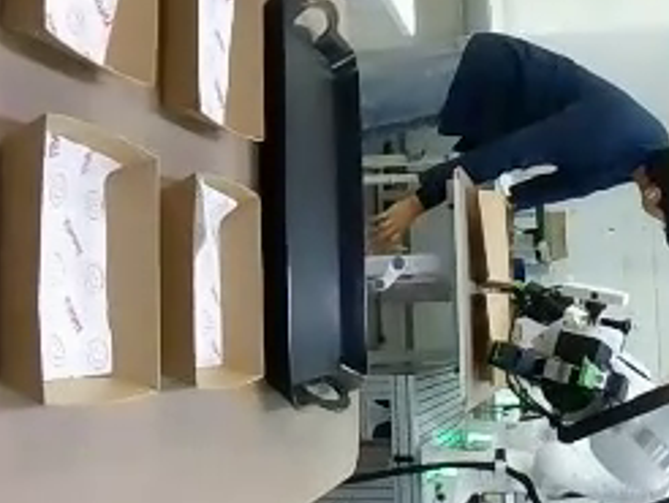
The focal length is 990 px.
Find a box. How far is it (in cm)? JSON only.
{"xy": [131, 191], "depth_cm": 58.8}
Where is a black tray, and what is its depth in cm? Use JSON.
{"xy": [324, 88], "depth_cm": 102.1}
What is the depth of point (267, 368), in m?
0.86
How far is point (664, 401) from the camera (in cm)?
100.2
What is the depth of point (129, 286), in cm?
58.5
